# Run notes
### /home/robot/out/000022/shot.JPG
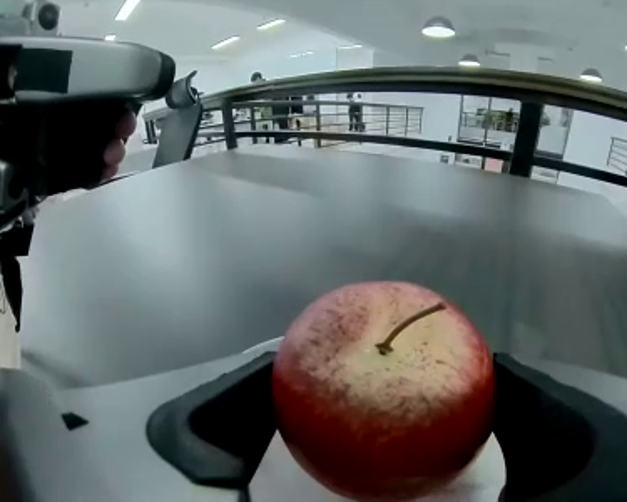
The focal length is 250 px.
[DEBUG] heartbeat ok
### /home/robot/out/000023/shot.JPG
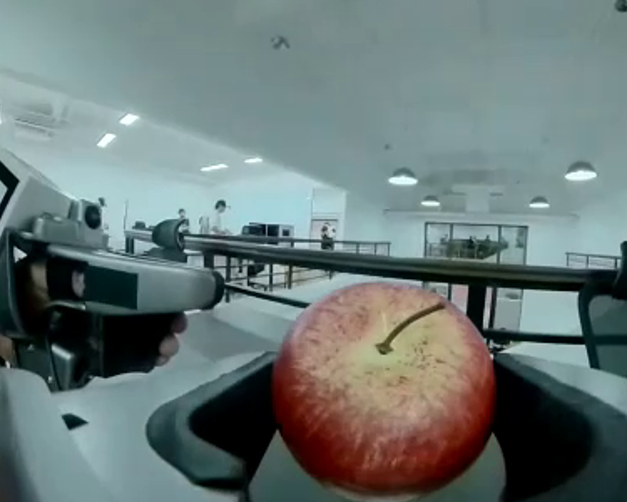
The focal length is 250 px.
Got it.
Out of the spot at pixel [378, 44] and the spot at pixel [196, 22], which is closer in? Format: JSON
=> {"answer": "spot at pixel [196, 22]"}
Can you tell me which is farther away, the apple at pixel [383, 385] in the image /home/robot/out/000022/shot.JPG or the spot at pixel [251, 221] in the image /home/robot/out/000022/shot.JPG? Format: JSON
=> {"answer": "spot at pixel [251, 221] in the image /home/robot/out/000022/shot.JPG"}
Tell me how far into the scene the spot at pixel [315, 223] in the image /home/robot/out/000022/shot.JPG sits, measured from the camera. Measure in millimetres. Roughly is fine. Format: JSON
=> {"answer_mm": 340}
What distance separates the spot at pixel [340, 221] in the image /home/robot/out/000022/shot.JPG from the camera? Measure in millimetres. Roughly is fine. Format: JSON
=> {"answer_mm": 338}
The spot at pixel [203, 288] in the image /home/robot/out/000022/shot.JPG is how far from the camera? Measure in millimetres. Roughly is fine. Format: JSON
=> {"answer_mm": 242}
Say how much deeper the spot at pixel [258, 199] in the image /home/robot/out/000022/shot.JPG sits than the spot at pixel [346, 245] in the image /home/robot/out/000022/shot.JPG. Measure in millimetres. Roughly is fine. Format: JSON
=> {"answer_mm": 168}
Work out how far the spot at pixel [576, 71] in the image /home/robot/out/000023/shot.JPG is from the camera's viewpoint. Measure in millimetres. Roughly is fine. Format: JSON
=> {"answer_mm": 1587}
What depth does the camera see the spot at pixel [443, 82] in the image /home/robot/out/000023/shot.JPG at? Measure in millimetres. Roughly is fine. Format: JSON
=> {"answer_mm": 2796}
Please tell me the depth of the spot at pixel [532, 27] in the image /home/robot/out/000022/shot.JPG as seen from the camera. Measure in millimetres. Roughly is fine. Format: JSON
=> {"answer_mm": 2400}
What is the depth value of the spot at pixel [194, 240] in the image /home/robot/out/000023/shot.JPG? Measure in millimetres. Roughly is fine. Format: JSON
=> {"answer_mm": 1564}
